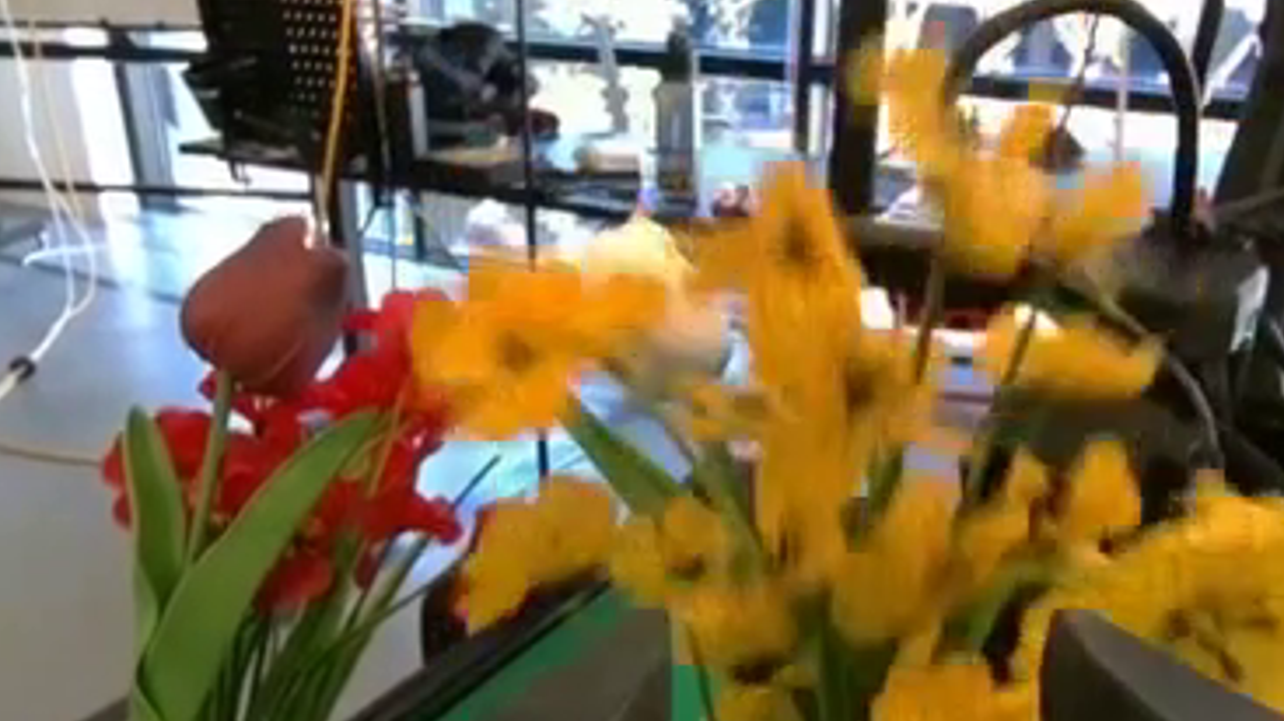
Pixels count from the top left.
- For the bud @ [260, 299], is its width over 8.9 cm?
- No.
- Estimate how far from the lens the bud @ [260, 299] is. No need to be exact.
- 28 cm.
